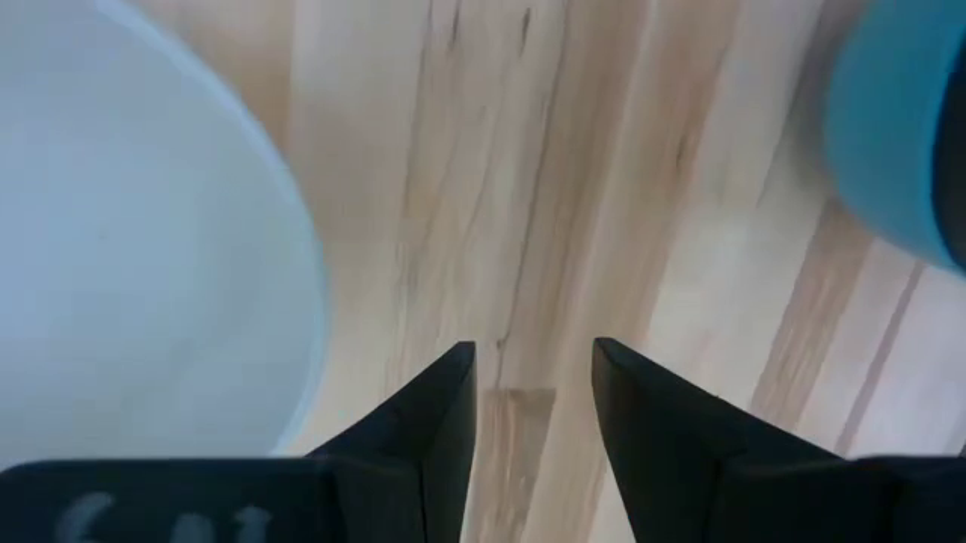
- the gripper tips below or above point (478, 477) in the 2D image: Above
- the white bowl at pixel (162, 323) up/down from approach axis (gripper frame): Down 23 millimetres
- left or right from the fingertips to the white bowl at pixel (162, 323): Left
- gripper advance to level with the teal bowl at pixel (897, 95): 84 millimetres
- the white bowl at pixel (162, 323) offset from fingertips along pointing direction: 68 millimetres
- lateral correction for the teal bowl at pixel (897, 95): Right
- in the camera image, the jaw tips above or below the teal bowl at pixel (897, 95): Below
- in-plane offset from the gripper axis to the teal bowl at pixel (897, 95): Right 132 millimetres and up 57 millimetres
